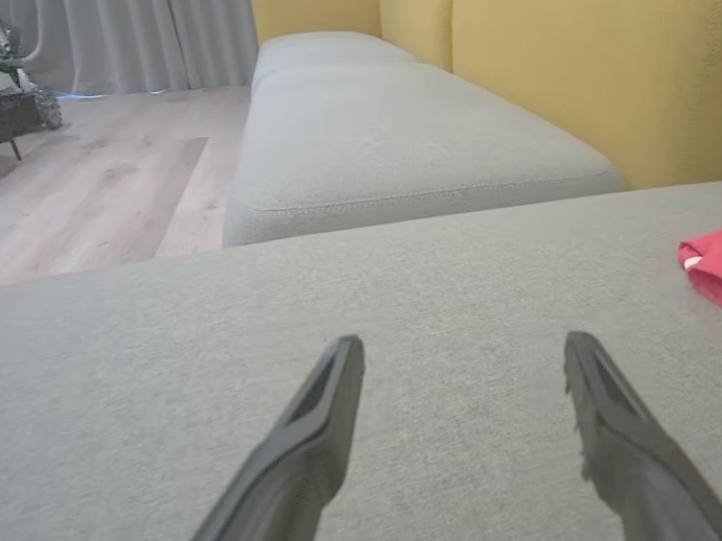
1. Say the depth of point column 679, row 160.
approximately 64.0cm
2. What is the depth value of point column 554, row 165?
approximately 68.0cm
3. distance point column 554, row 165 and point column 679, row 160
approximately 17.3cm
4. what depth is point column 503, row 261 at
approximately 36.3cm
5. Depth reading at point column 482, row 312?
approximately 30.6cm
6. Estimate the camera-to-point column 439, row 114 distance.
approximately 87.0cm
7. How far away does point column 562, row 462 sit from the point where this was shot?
approximately 20.7cm
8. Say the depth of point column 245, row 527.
approximately 6.6cm
